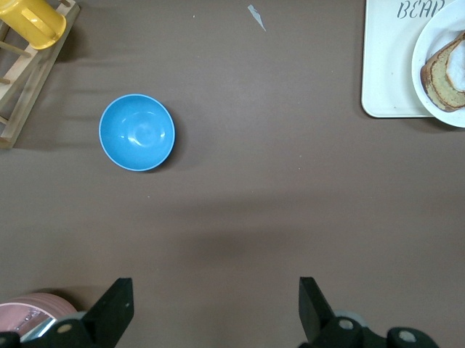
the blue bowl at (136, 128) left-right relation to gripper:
left
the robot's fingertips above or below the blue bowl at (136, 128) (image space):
below
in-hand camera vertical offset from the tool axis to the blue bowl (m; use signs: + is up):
+0.12
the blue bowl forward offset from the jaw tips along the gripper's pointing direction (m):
0.38
